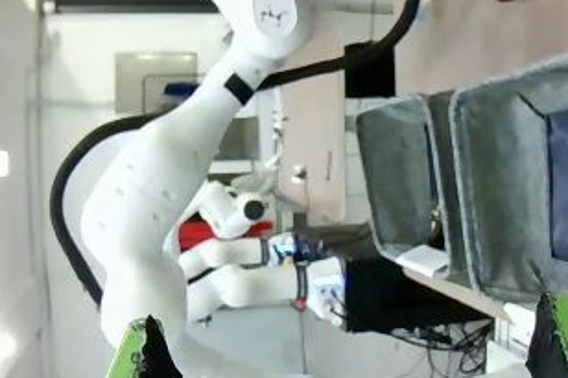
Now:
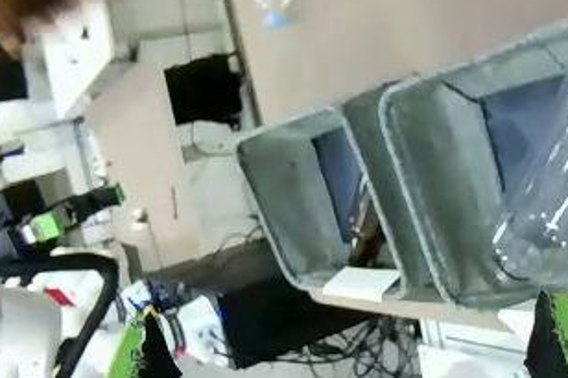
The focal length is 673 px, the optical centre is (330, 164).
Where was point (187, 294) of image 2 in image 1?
[323, 252]
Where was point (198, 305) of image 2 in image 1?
[327, 264]
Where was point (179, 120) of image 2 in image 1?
[350, 91]
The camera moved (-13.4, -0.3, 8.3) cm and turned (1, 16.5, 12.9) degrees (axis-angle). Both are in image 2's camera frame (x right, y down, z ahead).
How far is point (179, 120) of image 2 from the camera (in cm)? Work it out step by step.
Same point in image 1: (350, 91)
Lens distortion: small
Without the rotation = (350, 91) rotated by (-1, -16.5, -12.9) degrees = (138, 120)
Disparity in x = 138 - 179 = -41 px
Pixels from centre = 138 - 330 = -192 px
Depth = (focal length * move right - pixels from centre * move ahead) / disparity = (673 * (-13.4) - (-192) * 8.3) / (-41) = (-9018.2 - (-1593.6)) / (-41) = -7424.6 / (-41) = 181.1 cm
